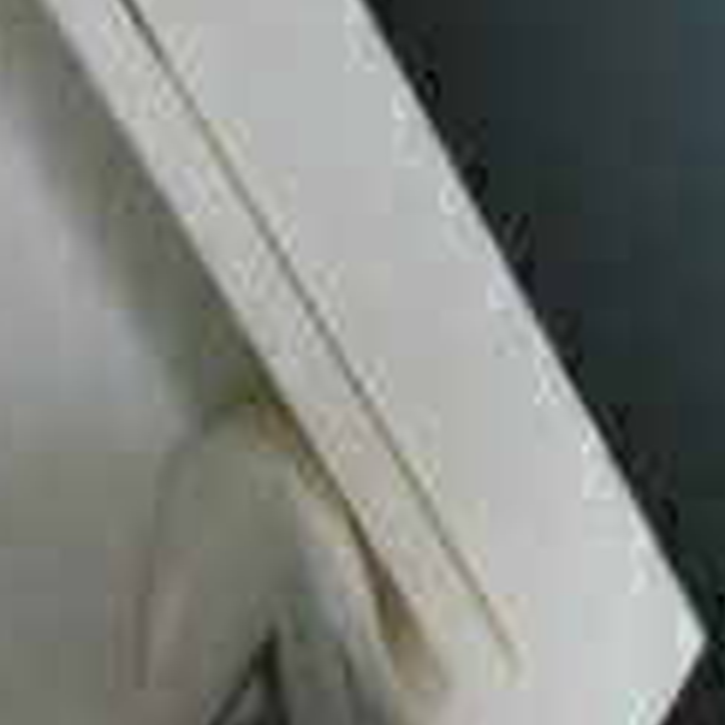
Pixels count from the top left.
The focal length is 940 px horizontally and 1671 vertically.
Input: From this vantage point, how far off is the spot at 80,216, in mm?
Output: That's 139 mm.
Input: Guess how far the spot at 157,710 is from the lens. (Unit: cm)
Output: Roughly 10.2 cm.
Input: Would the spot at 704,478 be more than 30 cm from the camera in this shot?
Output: No.
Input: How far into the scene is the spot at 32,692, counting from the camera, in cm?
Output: The depth is 14.8 cm.
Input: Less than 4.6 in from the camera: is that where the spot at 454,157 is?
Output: No.
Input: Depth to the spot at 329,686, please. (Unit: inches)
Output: About 3.3 in.
